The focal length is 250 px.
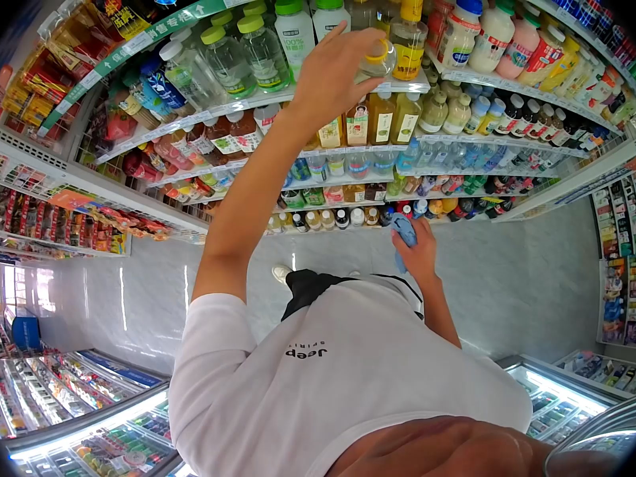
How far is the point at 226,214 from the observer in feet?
1.028

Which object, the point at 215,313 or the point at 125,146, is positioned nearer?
the point at 215,313

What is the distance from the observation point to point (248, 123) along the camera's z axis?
1.706ft

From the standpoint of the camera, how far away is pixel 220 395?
6.92 inches

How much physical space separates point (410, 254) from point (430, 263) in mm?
51

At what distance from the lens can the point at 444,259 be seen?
1.567 meters

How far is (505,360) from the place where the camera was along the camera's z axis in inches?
52.12

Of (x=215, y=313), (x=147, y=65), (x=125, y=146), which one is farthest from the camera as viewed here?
(x=125, y=146)

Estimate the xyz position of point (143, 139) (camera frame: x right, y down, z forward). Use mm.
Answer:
(-424, -244, 446)

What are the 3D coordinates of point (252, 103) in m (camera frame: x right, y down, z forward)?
(-0.131, -0.275, 0.428)

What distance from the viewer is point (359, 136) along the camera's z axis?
1.896ft

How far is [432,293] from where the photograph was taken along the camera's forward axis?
45.6cm

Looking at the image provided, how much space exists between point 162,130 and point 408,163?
0.736m

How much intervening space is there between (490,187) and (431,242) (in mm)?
853

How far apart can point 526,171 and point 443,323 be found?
33.37 inches

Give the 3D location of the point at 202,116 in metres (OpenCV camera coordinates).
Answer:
(-0.243, -0.258, 0.426)

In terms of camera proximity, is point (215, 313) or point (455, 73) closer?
point (215, 313)

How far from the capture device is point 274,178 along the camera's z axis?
0.316 meters

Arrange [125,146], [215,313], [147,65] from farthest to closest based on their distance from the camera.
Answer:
1. [125,146]
2. [147,65]
3. [215,313]

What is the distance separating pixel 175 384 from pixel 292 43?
1.573 ft

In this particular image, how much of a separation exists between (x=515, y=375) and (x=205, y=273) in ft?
5.858

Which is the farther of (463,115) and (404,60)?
(463,115)

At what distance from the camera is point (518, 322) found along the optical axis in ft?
4.178
